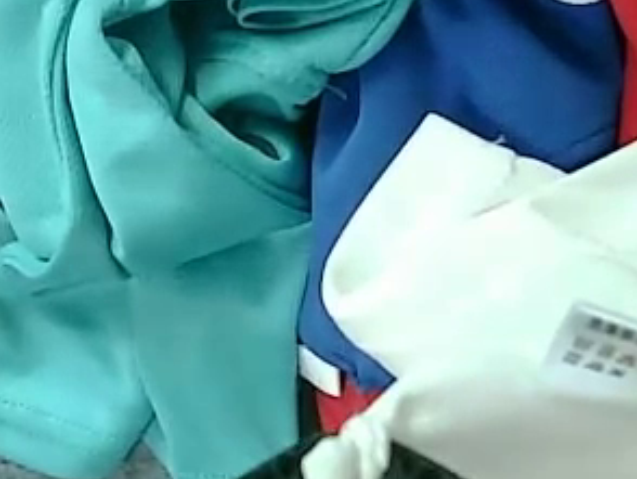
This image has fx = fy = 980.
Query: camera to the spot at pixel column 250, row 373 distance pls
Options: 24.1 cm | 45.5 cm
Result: 24.1 cm
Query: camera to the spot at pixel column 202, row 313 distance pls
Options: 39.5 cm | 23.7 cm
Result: 23.7 cm
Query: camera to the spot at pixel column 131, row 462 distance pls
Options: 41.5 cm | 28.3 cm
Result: 28.3 cm
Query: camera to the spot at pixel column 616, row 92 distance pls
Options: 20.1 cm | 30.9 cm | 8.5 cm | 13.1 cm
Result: 20.1 cm
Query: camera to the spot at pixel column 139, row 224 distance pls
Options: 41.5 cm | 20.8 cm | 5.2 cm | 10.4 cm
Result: 20.8 cm
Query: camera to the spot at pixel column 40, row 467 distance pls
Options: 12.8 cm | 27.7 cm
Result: 27.7 cm
